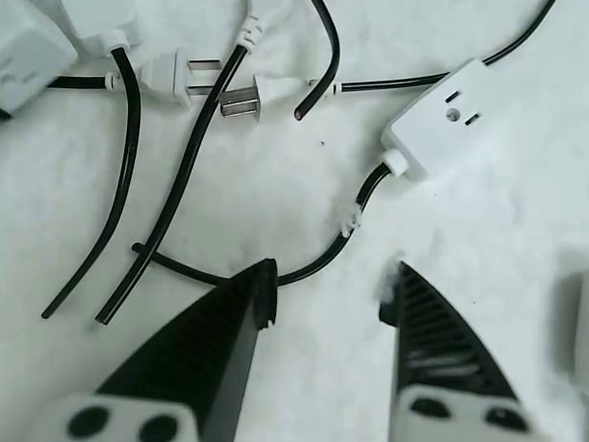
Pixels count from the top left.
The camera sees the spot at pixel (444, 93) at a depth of 17.4 cm.
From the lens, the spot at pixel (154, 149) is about 19.4 cm away.
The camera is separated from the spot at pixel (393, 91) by 19.7 cm.
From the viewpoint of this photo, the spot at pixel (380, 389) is 16.9 cm away.
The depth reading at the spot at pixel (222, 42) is 20.5 cm.
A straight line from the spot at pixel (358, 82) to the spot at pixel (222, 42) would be 6.7 cm long.
